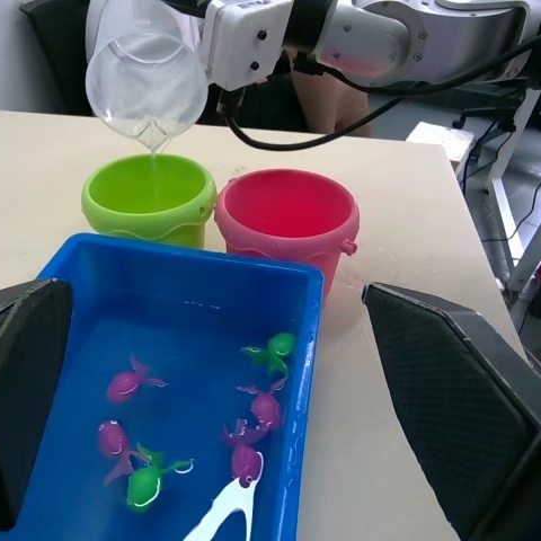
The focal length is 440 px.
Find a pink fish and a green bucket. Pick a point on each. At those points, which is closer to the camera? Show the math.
Pink fish: pixel (125, 383), depth ~ 31.6 cm
Green bucket: pixel (145, 197), depth ~ 44.8 cm
Compare the depths: 31.6 < 44.8
Answer: pink fish
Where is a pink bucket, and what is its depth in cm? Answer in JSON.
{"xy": [289, 214], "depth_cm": 42.4}
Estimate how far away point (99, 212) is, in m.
0.37
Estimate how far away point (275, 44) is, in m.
0.28
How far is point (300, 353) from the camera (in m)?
0.26
